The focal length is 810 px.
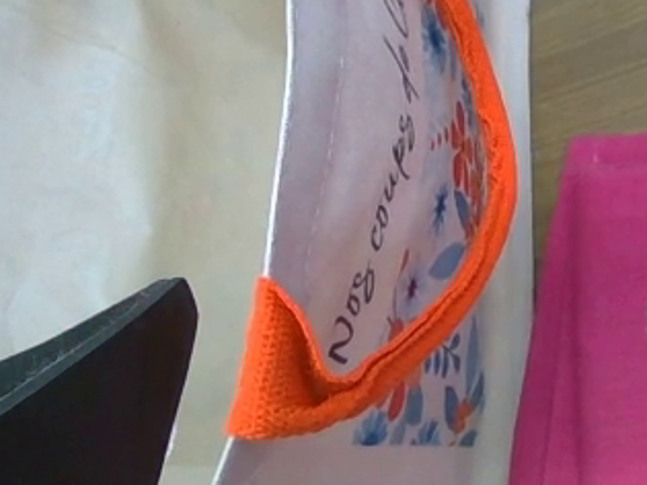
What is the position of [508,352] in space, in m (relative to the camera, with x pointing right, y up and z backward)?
(0.095, -0.057, -0.411)

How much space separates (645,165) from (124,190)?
0.795ft

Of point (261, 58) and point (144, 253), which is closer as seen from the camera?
point (144, 253)

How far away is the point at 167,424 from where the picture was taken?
14.4cm

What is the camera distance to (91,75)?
1.230ft

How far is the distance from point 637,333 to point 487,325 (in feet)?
0.27

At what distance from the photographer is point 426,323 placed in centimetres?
24.8

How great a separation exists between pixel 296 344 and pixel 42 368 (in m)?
0.10

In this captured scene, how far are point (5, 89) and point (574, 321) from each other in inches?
10.45

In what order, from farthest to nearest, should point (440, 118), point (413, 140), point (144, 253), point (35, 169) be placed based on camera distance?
point (144, 253)
point (35, 169)
point (440, 118)
point (413, 140)

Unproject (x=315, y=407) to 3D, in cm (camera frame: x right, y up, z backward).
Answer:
(-0.1, -4.0, -20.2)

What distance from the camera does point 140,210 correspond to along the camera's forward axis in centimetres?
37.9

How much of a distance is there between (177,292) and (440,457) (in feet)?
0.80

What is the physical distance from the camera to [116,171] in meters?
0.38

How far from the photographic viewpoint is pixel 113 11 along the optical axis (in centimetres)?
38.9

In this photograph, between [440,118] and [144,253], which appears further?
[144,253]

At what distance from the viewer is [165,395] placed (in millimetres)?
142

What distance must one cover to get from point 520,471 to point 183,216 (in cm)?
20.2

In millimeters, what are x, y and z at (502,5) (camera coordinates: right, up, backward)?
(106, 142, -466)

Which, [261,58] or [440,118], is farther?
[261,58]

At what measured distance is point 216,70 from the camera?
443 millimetres

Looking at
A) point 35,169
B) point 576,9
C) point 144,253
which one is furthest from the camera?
point 576,9

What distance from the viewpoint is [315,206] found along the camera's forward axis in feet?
0.75
